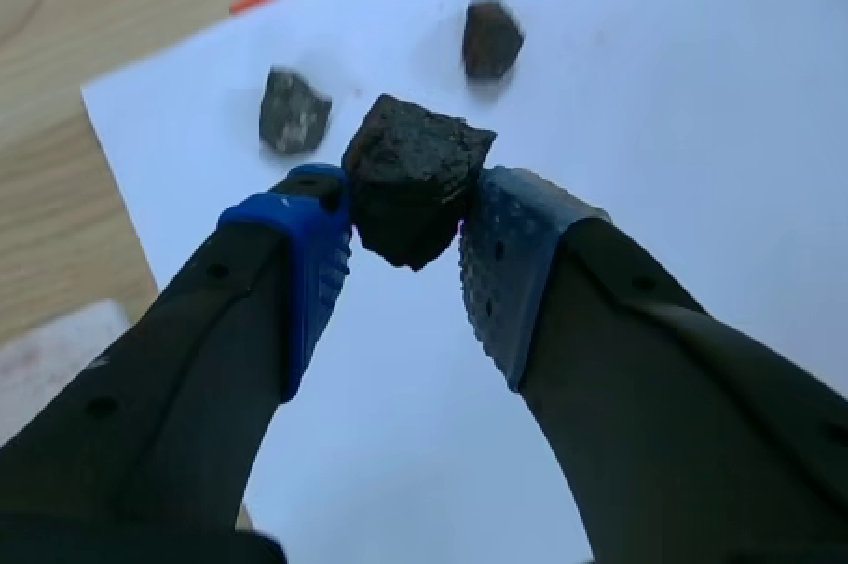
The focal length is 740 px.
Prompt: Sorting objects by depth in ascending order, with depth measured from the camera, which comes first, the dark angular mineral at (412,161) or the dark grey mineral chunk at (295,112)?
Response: the dark angular mineral

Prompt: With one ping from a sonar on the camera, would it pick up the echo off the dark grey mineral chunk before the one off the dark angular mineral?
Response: no

